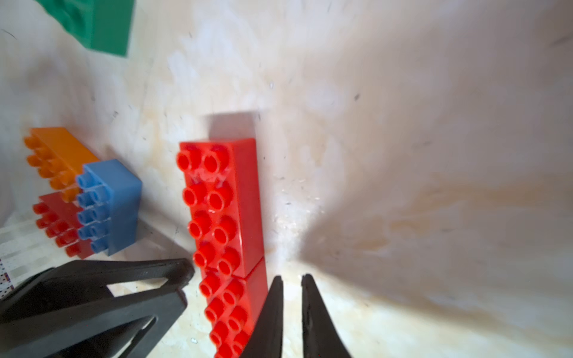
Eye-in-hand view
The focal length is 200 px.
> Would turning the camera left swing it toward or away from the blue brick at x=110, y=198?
Toward.
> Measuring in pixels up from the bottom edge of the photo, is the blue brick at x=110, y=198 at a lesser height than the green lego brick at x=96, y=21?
Yes.
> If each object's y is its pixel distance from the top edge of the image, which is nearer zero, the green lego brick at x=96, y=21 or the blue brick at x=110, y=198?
The green lego brick.
